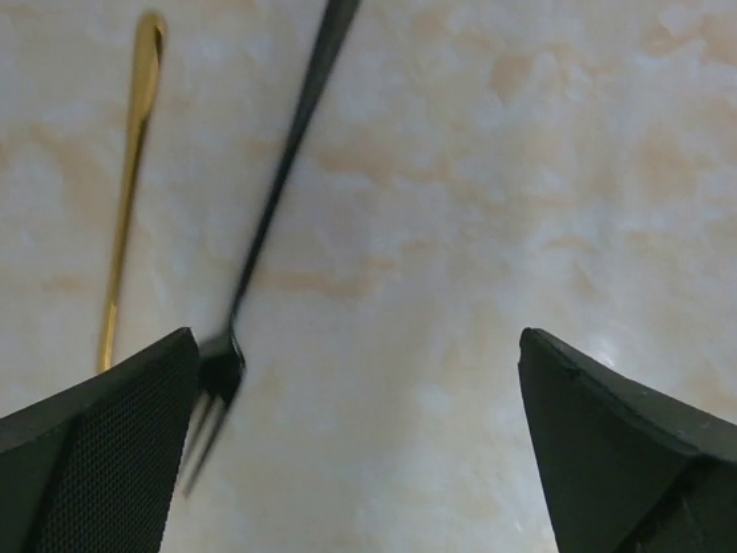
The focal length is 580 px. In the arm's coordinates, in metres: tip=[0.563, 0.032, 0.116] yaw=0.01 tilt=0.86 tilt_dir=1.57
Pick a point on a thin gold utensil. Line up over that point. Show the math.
Thin gold utensil: at (152, 24)
Where the gripper would land: (355, 314)
Gap right in the image ≈ -0.081 m
Gap up in the image ≈ 0.116 m
Image right, in the arm's axes = (cos(yaw), sin(yaw)) = (cos(0.01), sin(0.01)) = (1.000, 0.010)
Image up, in the arm's axes = (-sin(yaw), cos(yaw)) = (-0.010, 1.000)
Move = gap right · image right + gap up · image up = -0.081 · (1.000, 0.010) + 0.116 · (-0.010, 1.000) = (-0.082, 0.115) m
New position = tip + move = (0.563, 0.032) + (-0.082, 0.115) = (0.481, 0.147) m
Length of the move = √((-0.082)² + 0.115²) = 0.141 m
Lined up to begin with (within 0.02 m)? 0.141 ≥ 0.02, so no
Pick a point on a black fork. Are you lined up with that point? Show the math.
Black fork: at (222, 355)
Where the gripper would land: (355, 314)
Gap right in the image ≈ -0.054 m
Gap up in the image ≈ -0.016 m
Image right, in the arm's axes = (cos(yaw), sin(yaw)) = (cos(0.01), sin(0.01)) = (1.000, 0.010)
Image up, in the arm's axes = (-sin(yaw), cos(yaw)) = (-0.010, 1.000)
Move = gap right · image right + gap up · image up = -0.054 · (1.000, 0.010) + (-0.016) · (-0.010, 1.000) = (-0.054, -0.017) m
New position = tip + move = (0.563, 0.032) + (-0.054, -0.017) = (0.509, 0.015) m
Length of the move = √((-0.054)² + (-0.017)²) = 0.057 m
Lined up (within 0.02 m)? 0.057 ≥ 0.02, so no
